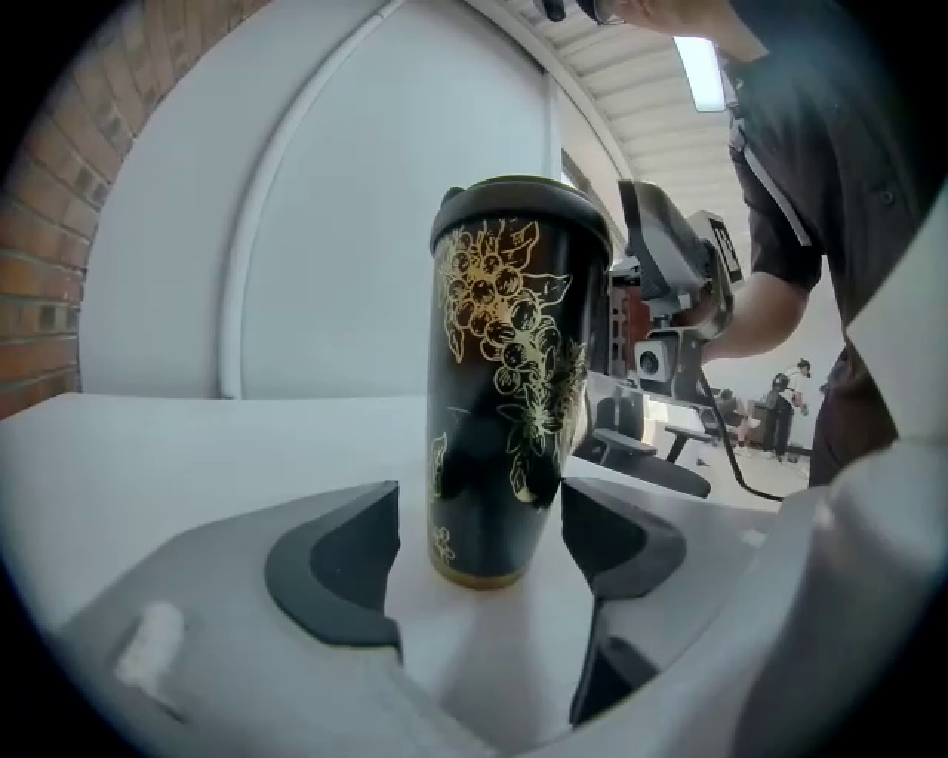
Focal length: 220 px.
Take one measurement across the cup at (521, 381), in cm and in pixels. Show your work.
Physical span ≈ 5.7 cm
Opposite edges: (429, 380), (585, 383)
Span in pixels = √((585 - 429)² + (383 - 380)²) = 156 px
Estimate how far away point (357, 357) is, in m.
0.468
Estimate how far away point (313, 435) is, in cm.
24.3
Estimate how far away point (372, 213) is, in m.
0.423
